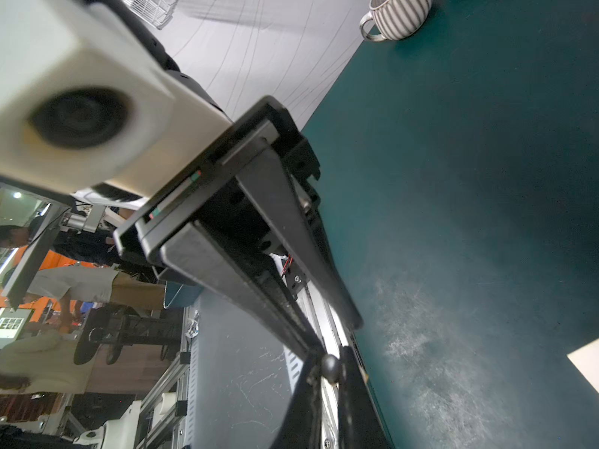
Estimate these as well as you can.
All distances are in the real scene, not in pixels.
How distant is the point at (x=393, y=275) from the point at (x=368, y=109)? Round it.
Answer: 31 cm.
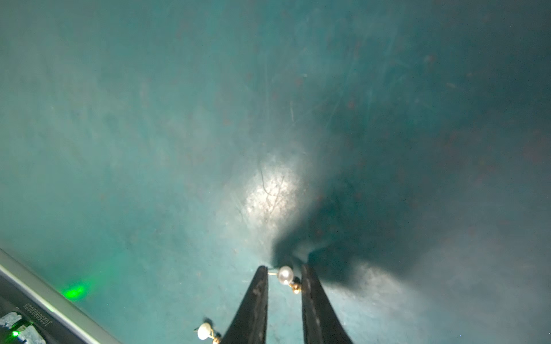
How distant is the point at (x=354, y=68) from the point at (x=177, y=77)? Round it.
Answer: 8 cm.
